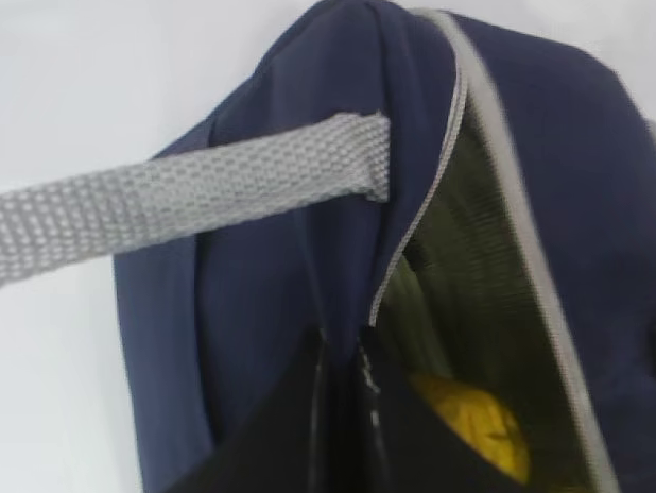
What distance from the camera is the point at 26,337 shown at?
0.294 metres

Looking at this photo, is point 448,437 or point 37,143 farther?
point 37,143

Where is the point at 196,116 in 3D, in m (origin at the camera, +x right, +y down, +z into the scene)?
(-0.089, -0.088, 0.352)

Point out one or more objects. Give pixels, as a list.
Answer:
- grey strap (182, 202)

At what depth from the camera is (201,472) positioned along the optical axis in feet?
0.219

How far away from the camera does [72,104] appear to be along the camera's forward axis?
0.332m

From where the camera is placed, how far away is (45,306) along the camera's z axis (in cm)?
30.0

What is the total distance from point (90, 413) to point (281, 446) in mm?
261

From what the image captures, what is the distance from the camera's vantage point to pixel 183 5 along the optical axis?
371 millimetres

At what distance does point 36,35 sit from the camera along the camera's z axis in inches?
13.27

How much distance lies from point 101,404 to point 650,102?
491 millimetres

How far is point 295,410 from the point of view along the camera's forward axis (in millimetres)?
83

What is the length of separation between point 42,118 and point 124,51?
0.070 m

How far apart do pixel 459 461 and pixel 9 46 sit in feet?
1.229

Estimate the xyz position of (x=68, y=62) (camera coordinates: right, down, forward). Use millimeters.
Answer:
(-168, -120, 338)

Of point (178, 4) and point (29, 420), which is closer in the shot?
point (29, 420)

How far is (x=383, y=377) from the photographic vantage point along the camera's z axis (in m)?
0.093
